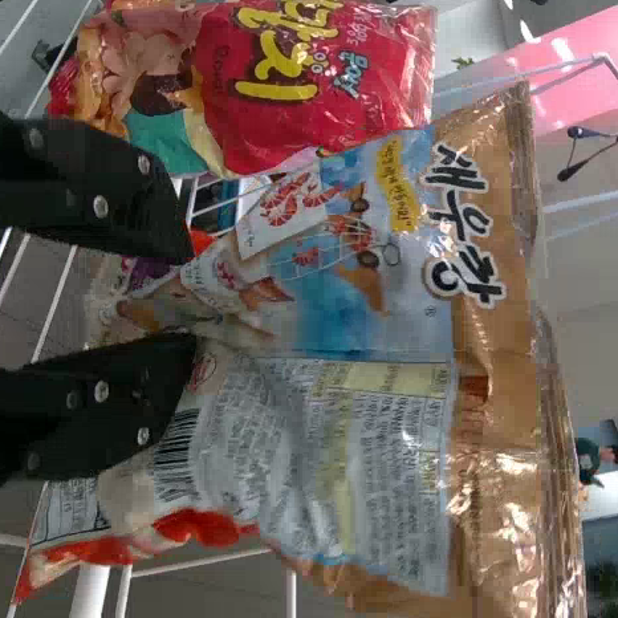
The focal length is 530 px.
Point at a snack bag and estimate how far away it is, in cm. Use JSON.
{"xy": [240, 81], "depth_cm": 26.9}
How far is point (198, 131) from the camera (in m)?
0.287
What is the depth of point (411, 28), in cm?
32.0
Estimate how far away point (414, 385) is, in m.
0.140
